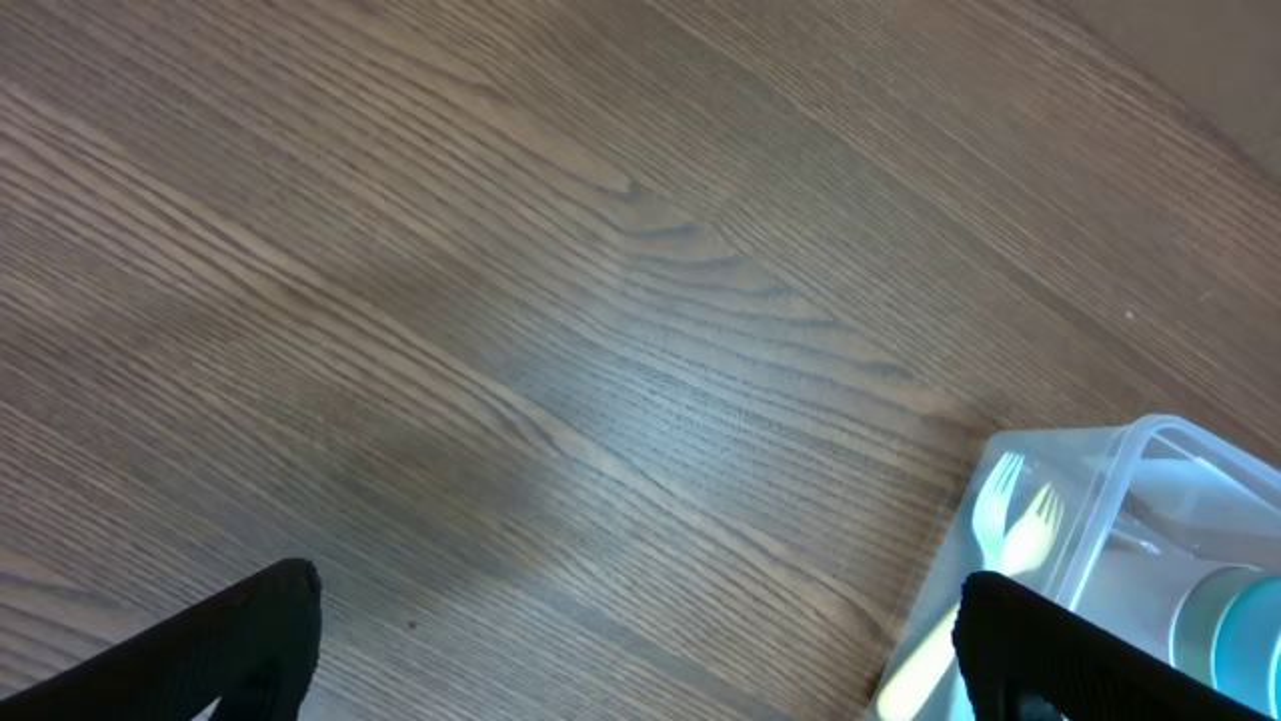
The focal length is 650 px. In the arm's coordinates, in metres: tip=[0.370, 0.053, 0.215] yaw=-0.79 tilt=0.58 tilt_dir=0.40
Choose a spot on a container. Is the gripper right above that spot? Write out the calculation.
Container: at (1167, 493)
Going straight down, the gripper lands at: (531, 468)
Offset right in the image ≈ 0.325 m
Offset up in the image ≈ -0.013 m
Image right, in the arm's axes = (cos(yaw), sin(yaw)) = (cos(-0.79), sin(-0.79)) = (0.704, -0.710)
Image up, in the arm's axes = (-sin(yaw), cos(yaw)) = (0.710, 0.704)
Move = offset right × image right + offset up × image up = 0.325 × (0.704, -0.710) + (-0.013) × (0.710, 0.704) = (0.220, -0.240) m
Target = tip + move = (0.370, 0.053) + (0.220, -0.240) = (0.590, -0.187) m
Distance to move = √(0.220² + (-0.240)²) = 0.326 m
Lined up (within 0.02 m)? 0.326 ≥ 0.02, so no
